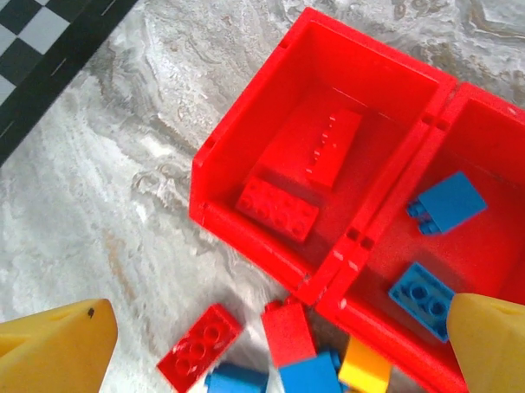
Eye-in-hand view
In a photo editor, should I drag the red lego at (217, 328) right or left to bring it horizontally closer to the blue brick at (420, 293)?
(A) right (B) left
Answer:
A
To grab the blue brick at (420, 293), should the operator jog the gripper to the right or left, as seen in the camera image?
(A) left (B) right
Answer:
B
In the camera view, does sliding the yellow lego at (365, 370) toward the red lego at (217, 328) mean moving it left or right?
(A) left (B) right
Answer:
A
